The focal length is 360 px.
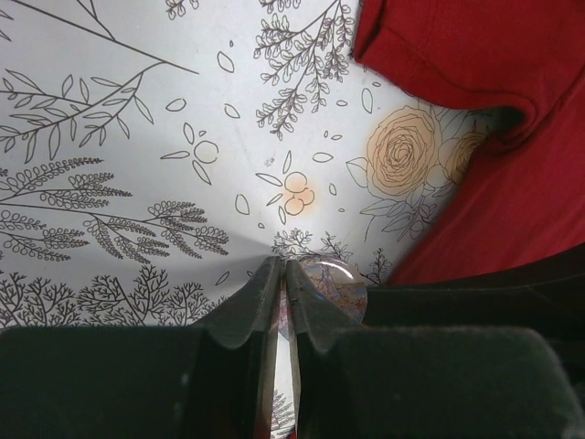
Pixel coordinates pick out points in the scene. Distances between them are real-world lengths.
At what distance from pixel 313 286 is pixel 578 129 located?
181 mm

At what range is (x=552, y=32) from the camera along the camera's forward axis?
15.3 centimetres

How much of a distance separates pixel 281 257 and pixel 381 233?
0.051 meters

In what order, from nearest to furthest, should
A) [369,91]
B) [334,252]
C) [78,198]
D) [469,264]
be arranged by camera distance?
[78,198] < [369,91] < [334,252] < [469,264]

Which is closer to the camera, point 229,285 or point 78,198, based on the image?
point 78,198

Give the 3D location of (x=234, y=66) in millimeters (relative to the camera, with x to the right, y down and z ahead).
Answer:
(-16, -51, 115)

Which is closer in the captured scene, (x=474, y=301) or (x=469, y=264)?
(x=474, y=301)

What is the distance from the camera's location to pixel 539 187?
0.196 meters

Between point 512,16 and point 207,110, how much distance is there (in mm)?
130

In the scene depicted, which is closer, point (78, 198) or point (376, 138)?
point (78, 198)

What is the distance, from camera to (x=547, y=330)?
0.447ft

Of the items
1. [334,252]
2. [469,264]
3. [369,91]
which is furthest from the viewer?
[469,264]

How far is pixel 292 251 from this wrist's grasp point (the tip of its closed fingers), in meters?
0.008

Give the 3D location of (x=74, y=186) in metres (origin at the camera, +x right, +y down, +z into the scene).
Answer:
(-0.066, -0.011, 0.111)

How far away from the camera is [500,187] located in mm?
181

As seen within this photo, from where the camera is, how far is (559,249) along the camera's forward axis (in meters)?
0.229

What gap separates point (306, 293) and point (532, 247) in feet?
0.602

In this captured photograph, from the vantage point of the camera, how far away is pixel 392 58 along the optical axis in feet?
0.431

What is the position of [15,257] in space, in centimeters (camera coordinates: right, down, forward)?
(-8.6, 1.1, 11.2)

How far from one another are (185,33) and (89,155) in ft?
0.155

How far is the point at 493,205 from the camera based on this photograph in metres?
0.185

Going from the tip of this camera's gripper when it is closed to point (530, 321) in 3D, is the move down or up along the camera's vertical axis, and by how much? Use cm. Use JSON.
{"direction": "down", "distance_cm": 2.0}

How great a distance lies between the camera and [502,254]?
0.207m

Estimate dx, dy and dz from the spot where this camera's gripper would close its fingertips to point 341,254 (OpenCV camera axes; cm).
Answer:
(2.7, -0.4, 1.4)

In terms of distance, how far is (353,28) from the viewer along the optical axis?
0.125m

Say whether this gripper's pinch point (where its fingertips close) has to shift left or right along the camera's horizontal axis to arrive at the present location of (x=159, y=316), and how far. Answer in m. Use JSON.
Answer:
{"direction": "left", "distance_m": 0.048}
